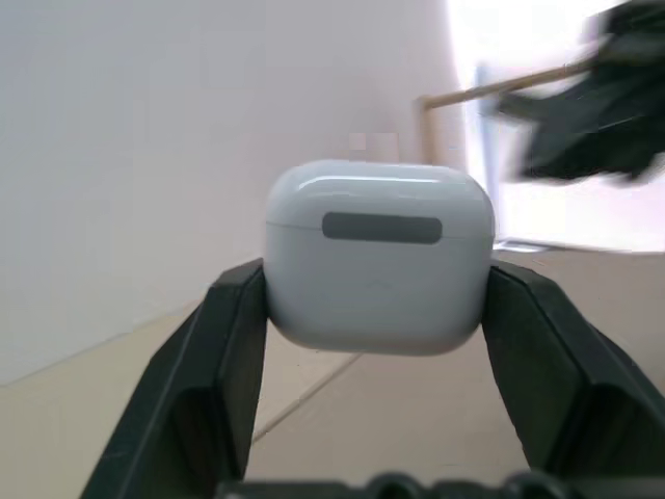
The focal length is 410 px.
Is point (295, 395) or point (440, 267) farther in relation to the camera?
point (295, 395)

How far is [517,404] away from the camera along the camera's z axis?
7.5cm

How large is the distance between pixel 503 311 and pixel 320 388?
358mm

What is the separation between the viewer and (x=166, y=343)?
0.067 m

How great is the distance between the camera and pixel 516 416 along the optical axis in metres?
0.075

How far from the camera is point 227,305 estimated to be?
0.248 feet

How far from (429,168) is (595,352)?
46 mm

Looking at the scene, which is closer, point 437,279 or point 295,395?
point 437,279

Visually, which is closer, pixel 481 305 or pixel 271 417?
pixel 481 305

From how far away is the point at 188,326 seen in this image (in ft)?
0.231

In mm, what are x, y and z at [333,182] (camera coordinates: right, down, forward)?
(0, -14, 85)

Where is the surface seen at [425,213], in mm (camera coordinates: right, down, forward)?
(19, -8, 84)

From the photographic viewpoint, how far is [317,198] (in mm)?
84

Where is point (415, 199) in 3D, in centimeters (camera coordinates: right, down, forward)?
(1.7, -1.0, 8.3)

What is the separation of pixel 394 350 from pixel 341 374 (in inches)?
14.07

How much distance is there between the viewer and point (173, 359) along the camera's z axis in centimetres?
6.5

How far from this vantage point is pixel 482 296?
0.285 ft

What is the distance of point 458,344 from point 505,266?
2.0 cm

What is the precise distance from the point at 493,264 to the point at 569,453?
38mm

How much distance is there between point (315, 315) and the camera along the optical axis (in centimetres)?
9.0

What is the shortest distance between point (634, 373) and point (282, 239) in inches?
2.60
